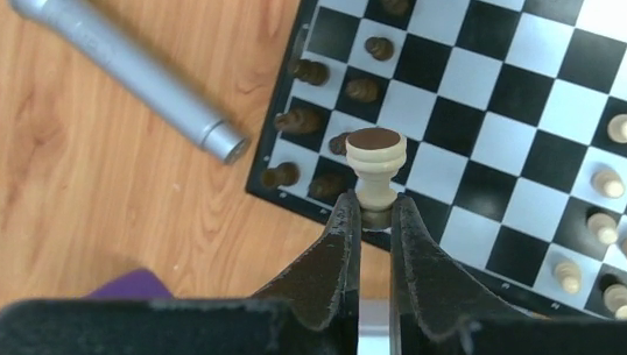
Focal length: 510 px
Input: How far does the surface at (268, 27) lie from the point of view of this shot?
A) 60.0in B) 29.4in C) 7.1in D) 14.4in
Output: D
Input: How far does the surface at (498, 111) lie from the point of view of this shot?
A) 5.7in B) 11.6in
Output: B
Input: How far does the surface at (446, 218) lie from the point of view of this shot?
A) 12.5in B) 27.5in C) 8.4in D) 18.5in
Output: A
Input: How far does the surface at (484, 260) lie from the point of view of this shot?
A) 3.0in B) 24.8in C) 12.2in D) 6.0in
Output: C
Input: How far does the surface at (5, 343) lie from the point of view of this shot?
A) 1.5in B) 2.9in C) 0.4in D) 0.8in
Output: A
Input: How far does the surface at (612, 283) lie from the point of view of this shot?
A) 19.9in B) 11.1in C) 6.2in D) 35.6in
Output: B
